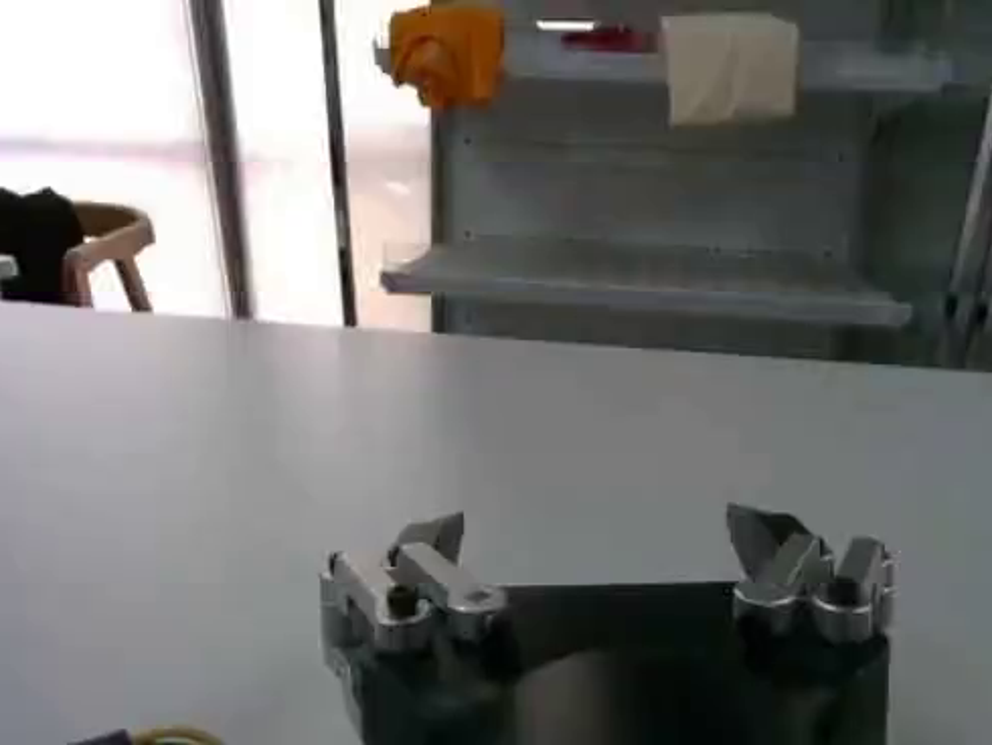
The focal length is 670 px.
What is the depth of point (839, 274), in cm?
130.2
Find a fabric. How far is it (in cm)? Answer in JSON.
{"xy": [731, 49], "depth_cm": 100.5}
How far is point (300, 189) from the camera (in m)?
1.79
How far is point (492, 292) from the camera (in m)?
1.16
